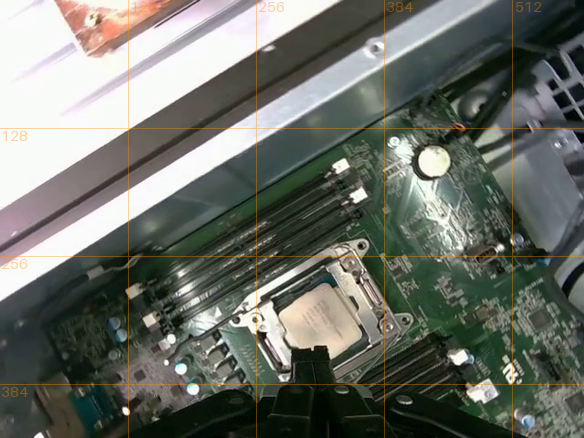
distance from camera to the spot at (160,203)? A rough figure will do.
9 cm
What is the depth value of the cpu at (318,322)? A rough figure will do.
23 cm
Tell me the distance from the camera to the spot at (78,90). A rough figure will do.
26 cm
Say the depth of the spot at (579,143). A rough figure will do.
24 cm
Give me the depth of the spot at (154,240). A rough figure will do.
22 cm
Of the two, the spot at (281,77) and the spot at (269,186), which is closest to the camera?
The spot at (281,77)
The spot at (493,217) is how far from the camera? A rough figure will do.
23 cm
